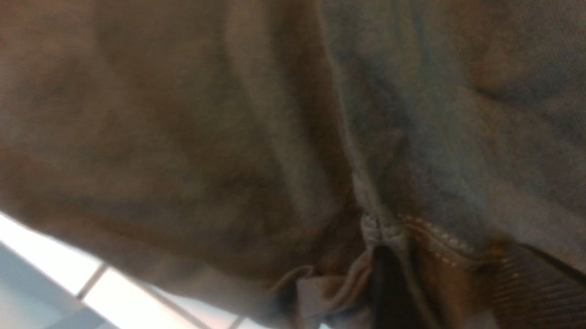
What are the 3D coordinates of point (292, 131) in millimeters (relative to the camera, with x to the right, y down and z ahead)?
(-3, -14, 140)

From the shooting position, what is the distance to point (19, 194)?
0.138m

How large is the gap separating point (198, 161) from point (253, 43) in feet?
0.142

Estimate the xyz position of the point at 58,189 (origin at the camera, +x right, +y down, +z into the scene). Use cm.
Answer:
(-8.1, 0.6, 13.9)

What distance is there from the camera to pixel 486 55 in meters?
0.135

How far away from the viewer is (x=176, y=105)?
0.453 ft

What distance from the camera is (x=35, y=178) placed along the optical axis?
139 mm

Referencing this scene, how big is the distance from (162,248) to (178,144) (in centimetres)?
3.7

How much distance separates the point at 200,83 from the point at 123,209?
0.164 feet

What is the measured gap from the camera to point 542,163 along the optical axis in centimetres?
13.8

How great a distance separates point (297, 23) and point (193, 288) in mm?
97

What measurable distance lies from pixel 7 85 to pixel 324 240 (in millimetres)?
116

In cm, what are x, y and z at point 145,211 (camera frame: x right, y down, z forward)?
(-5.3, 1.3, 14.1)

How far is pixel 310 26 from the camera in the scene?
0.446ft

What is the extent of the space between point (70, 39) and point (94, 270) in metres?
0.079

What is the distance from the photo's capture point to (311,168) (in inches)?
5.57

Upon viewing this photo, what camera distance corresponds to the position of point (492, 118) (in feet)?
0.453

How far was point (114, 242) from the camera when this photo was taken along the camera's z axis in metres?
0.143
